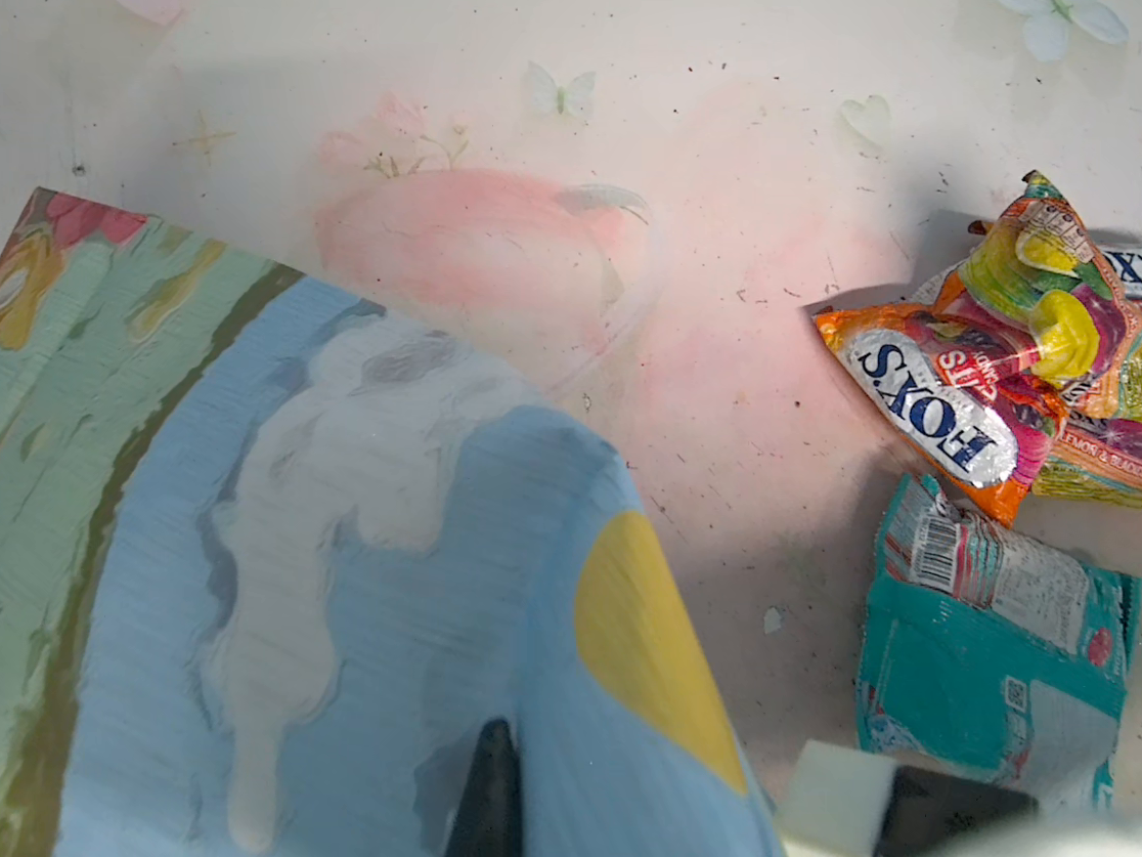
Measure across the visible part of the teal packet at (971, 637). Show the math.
Real size ≈ 13.7 cm
Opposite edges: (868, 603), (1124, 689)
Size in the image = √((1124 - 868)² + (689 - 603)²) = 270 px
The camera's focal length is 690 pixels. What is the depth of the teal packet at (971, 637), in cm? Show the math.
Distance = focal length × real size / size in the image = 690 × 13.7 / 270 = 35.0 cm
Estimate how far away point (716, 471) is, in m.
0.359
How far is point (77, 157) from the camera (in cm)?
34.7
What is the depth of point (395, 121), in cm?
37.9
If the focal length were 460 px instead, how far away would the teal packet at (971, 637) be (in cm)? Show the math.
Distance = focal length × real size / size in the image = 460 × 13.7 / 270 = 23.3 cm
